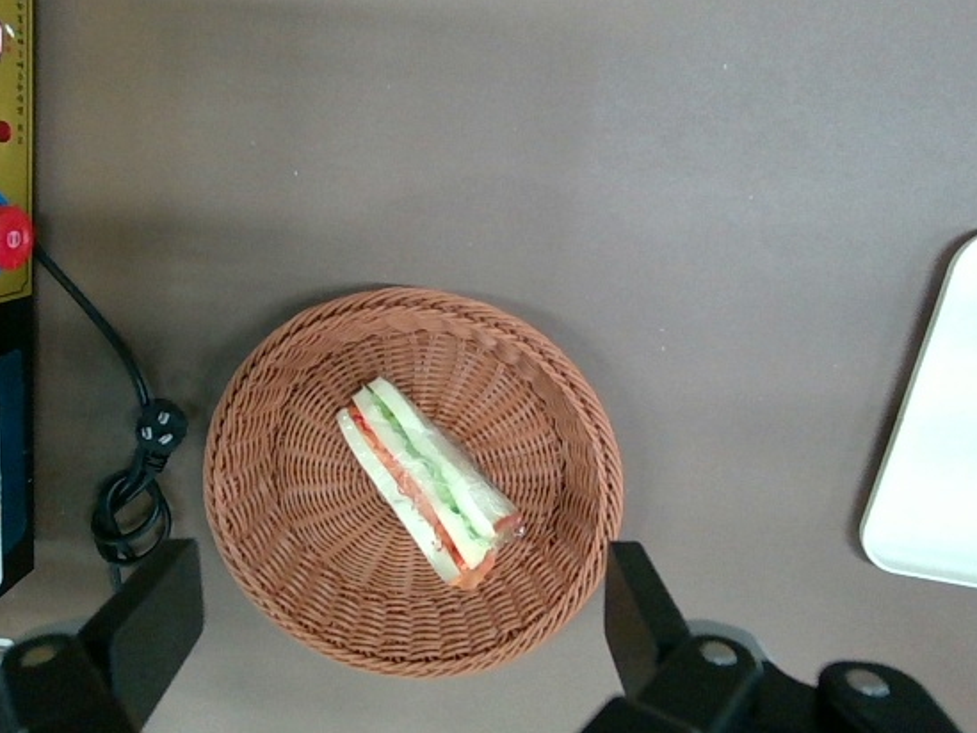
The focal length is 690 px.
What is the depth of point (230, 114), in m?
0.481
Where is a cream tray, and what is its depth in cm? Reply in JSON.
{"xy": [963, 427], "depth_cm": 50.3}
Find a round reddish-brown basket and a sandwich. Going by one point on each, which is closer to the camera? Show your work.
Round reddish-brown basket: at (269, 427), depth ≈ 51.0 cm
Sandwich: at (426, 481), depth ≈ 43.2 cm
Depths: 43.2 < 51.0
Closer to the camera: sandwich
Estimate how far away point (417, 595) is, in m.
0.539
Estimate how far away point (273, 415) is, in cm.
50.9
